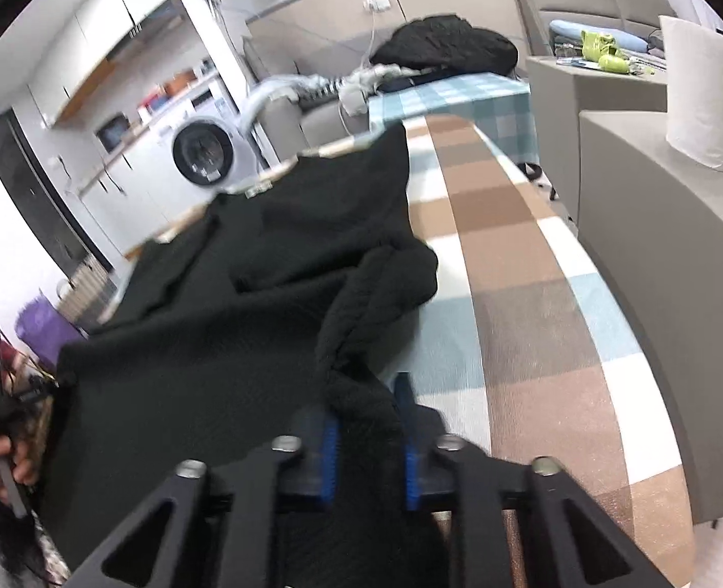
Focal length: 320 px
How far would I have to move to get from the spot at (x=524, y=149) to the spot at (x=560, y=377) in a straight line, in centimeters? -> About 112.5 cm.
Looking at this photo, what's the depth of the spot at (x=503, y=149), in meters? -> About 0.983 m.
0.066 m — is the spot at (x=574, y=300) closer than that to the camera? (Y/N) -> N.
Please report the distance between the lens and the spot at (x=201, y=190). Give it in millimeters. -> About 2191 mm.
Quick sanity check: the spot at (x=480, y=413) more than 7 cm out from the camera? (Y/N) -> Y.
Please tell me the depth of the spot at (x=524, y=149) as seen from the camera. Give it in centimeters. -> About 96.2 cm.
